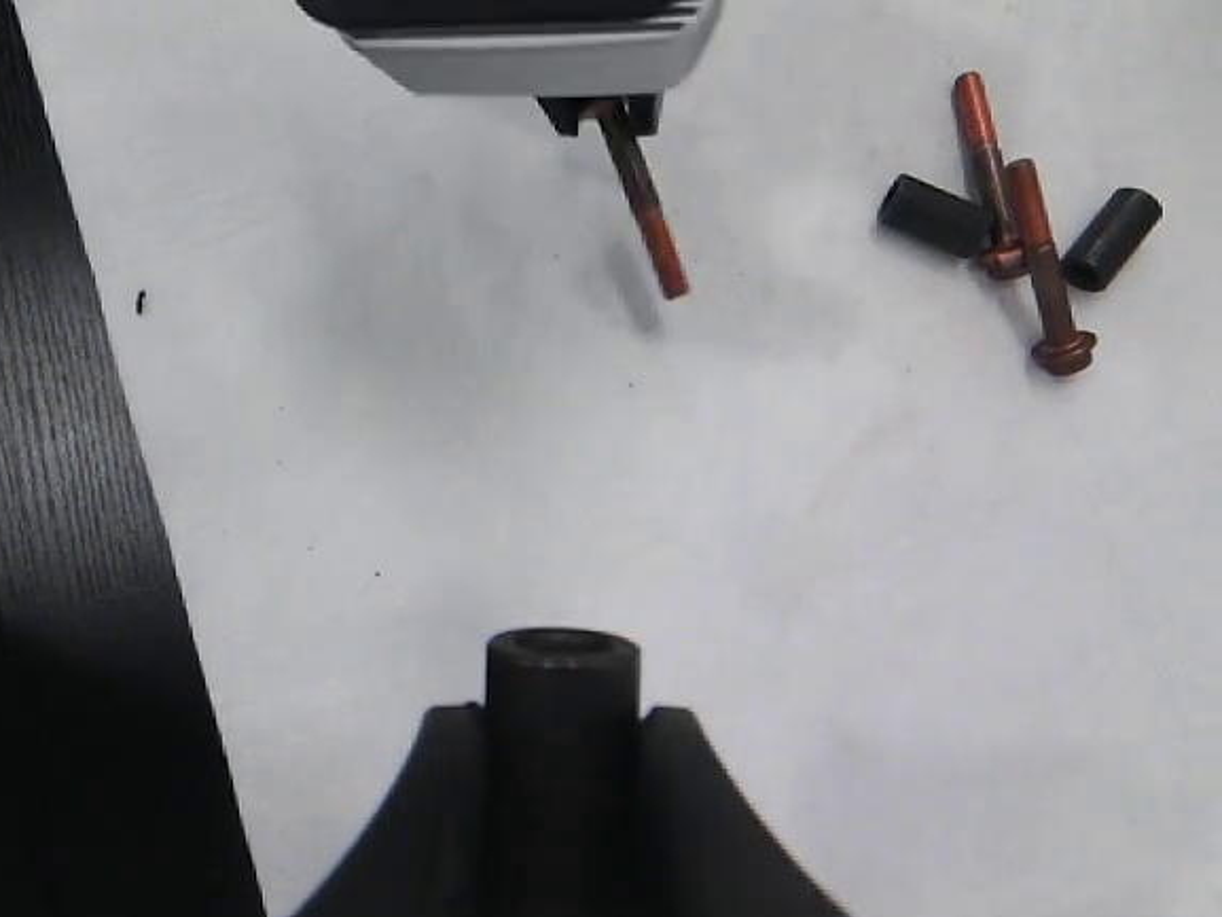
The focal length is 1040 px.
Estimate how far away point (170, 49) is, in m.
0.36
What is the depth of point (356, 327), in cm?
35.6
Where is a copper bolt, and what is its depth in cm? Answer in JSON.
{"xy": [1002, 263], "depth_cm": 35.8}
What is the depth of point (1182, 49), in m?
0.38
